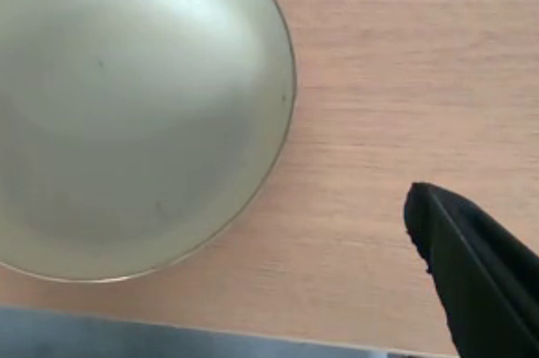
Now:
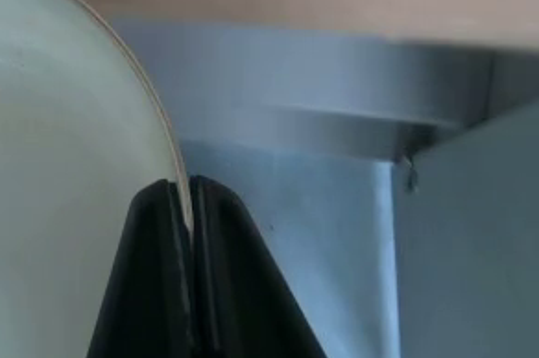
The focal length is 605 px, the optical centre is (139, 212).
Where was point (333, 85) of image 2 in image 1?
hidden
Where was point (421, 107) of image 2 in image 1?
hidden
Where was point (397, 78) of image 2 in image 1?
hidden
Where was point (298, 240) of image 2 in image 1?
out of view
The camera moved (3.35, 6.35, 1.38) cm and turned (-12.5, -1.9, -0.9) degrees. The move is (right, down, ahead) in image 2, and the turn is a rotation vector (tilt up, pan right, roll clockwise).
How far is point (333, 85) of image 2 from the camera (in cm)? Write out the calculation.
Match in image 1: hidden, so can't triangulate
Depth by eye ≈ 54.6 cm
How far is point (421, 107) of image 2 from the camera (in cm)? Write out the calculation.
Match in image 1: hidden, so can't triangulate
Depth by eye ≈ 53.0 cm
